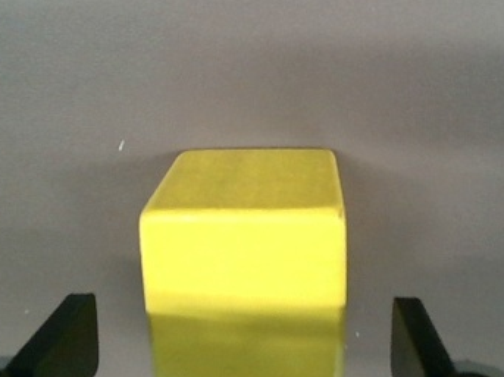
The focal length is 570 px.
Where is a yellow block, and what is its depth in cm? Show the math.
Position in the image: (243, 248)
Opposite edges: (141, 266), (347, 266)
Size in the image = 347 - 141 = 206 px
Actual size ~ 5.0 cm
Distance from the camera = focal length * actual size / size in the image = 570 * 5.0 / 206 = 13.8 cm
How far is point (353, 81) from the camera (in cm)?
17.6
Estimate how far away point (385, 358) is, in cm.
20.0
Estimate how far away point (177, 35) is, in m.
0.174
